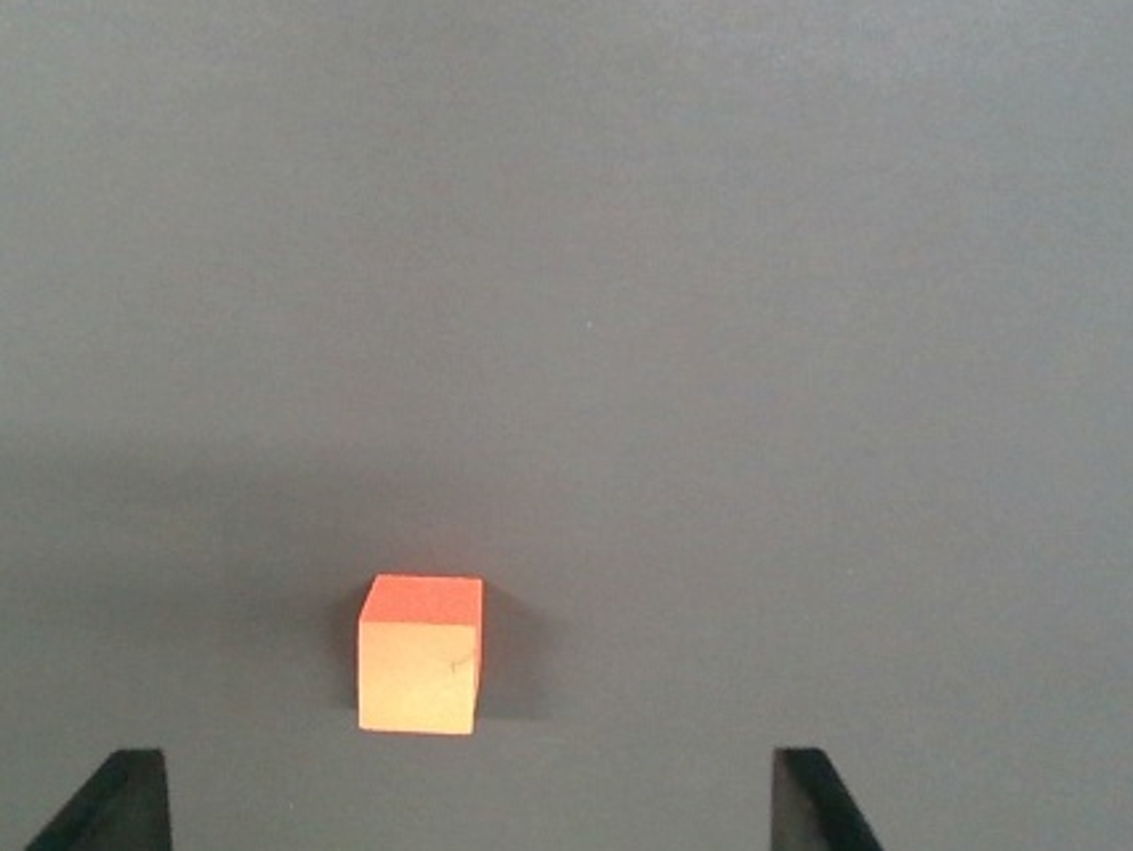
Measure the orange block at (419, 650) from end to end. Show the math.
Actual size ≈ 8.1 cm
Edge pixels: (416, 733), (423, 579)
Apparent size = √((423 - 416)² + (733 - 579)²) = 154 px
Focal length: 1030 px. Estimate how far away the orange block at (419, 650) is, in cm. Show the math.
Distance = focal length · actual size / apparent size = 1030 · 8.1 / 154 = 54.2 cm
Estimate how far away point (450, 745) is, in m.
0.602
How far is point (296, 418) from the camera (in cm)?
55.8
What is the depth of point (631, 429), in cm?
55.5
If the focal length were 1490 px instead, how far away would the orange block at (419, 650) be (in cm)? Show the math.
Distance = focal length · actual size / apparent size = 1490 · 8.1 / 154 = 78.4 cm
